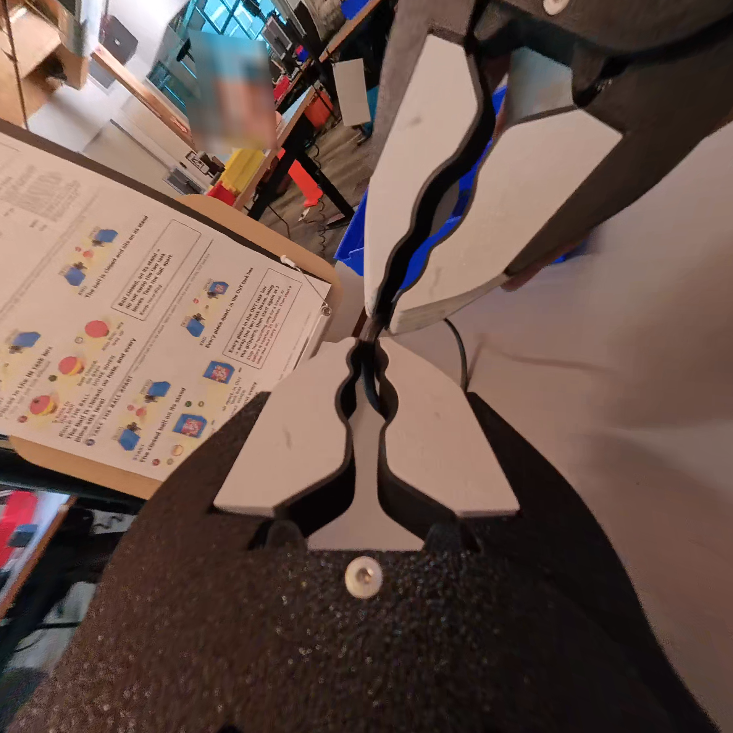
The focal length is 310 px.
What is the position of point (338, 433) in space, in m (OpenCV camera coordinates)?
(-0.007, 0.018, 0.080)

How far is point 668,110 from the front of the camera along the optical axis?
71 millimetres

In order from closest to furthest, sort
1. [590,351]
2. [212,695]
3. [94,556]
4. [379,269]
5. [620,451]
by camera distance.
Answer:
[212,695], [379,269], [620,451], [590,351], [94,556]

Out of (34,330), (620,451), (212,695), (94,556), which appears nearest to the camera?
(212,695)

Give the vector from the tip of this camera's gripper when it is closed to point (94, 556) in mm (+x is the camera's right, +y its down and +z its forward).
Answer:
(-1318, 930, 1349)

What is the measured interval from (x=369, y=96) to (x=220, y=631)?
12.603ft

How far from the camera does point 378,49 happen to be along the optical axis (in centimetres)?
264.2

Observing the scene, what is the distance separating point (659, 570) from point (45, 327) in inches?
21.32

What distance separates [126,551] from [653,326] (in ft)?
1.130

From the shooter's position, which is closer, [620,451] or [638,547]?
[638,547]

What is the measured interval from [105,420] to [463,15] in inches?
15.44

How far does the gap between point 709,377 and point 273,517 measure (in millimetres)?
301

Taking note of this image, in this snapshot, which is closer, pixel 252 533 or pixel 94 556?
pixel 252 533

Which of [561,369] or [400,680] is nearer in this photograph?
[400,680]

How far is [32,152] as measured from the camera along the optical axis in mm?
345

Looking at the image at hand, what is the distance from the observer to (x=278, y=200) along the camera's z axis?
14.563 ft

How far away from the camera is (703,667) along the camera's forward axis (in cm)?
16.4

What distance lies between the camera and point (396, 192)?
0.112 metres

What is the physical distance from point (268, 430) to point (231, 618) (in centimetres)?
4.1

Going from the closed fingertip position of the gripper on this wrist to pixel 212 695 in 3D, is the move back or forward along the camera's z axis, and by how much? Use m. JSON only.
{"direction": "back", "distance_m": 0.105}

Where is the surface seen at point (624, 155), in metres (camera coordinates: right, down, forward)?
(0.065, -0.053, 0.077)

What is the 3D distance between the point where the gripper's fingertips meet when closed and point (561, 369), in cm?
22.5

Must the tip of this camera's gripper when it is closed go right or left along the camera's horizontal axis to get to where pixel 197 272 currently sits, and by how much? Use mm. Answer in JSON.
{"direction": "left", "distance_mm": 199}

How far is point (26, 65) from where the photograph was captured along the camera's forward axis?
4.194m

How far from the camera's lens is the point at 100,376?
0.313 meters

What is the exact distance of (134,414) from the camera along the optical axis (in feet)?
1.032

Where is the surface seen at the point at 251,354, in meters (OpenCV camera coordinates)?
(-0.136, -0.014, 0.362)
